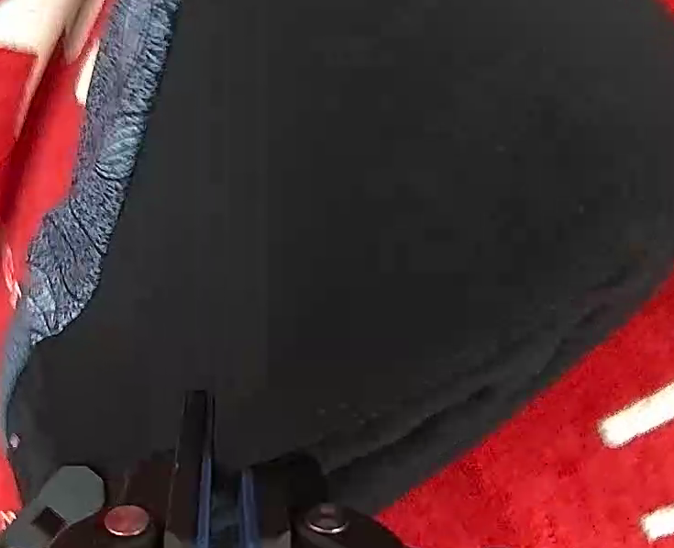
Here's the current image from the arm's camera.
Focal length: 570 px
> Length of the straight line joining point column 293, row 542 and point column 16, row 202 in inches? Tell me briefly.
From point column 293, row 542 to point column 16, row 202 it is 15.4 in.
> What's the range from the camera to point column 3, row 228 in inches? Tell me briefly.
The camera is separated from point column 3, row 228 by 16.0 in.
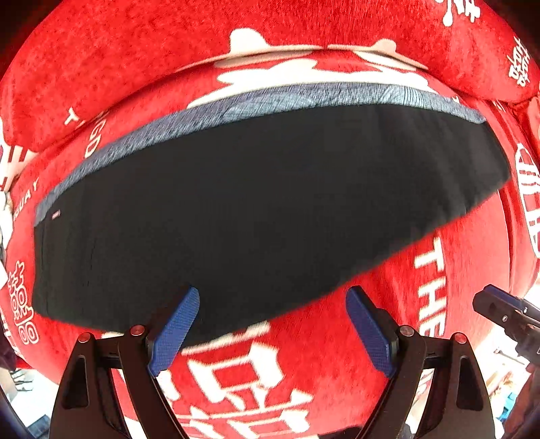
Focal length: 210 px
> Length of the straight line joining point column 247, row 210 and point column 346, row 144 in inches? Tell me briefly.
From point column 247, row 210 to point column 346, row 144 it is 3.9 in.
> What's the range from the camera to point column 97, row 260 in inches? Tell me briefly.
The camera is separated from point column 97, row 260 by 5.9 in.
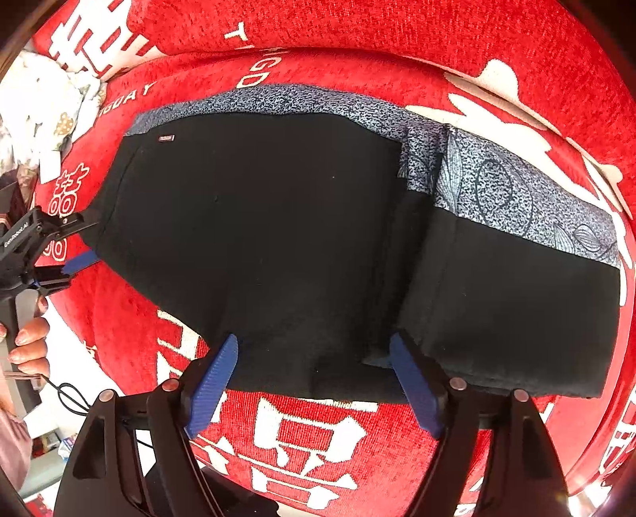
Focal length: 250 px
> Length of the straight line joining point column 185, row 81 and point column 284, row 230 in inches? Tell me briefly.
From point column 185, row 81 to point column 284, row 230 it is 11.4 in.
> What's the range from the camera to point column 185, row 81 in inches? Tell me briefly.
The camera is separated from point column 185, row 81 by 8.8 in.
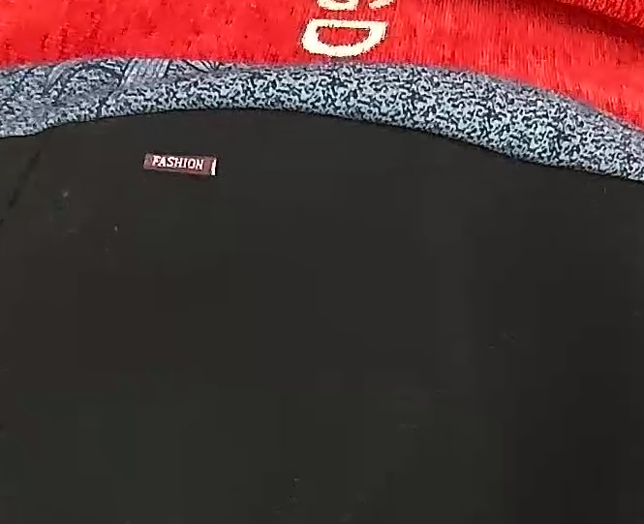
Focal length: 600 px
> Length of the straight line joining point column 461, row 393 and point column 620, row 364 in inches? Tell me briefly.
From point column 461, row 393 to point column 620, row 364 it is 2.0 in.
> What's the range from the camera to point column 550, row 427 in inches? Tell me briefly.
The camera is separated from point column 550, row 427 by 5.9 in.
